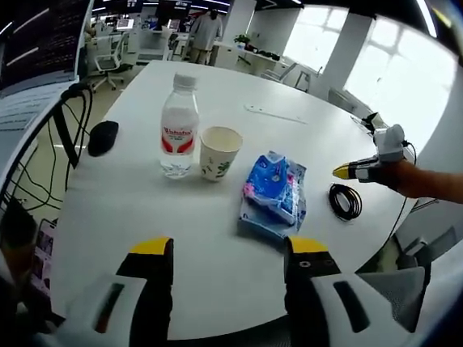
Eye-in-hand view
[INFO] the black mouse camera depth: 11 in
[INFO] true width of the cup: 2 in
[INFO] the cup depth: 12 in
